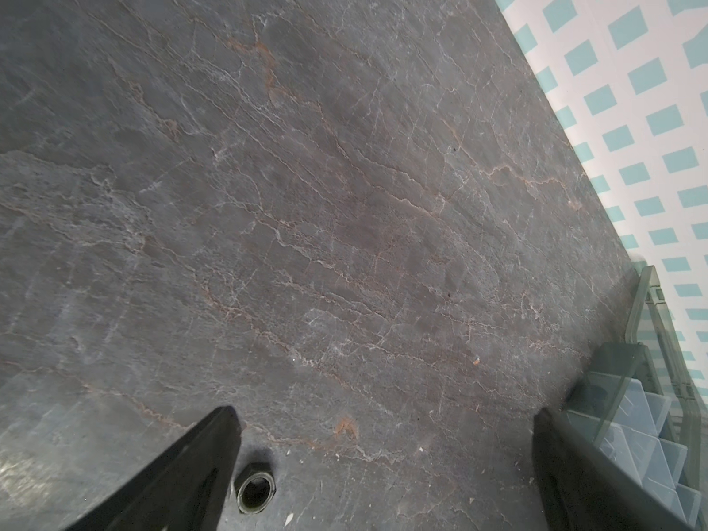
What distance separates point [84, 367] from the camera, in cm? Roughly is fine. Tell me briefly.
The distance from the camera to point [84, 367] is 16 centimeters.
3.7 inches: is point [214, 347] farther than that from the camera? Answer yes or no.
Yes
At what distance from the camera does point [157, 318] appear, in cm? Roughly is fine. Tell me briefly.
Point [157, 318] lies at roughly 18 centimeters from the camera.
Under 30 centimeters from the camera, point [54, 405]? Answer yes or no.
Yes
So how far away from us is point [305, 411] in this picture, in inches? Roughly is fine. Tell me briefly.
From the viewpoint of this photo, point [305, 411] is 8 inches away.
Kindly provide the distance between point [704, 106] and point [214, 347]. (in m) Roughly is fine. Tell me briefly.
The Euclidean distance from point [704, 106] to point [214, 347] measures 0.56 meters.
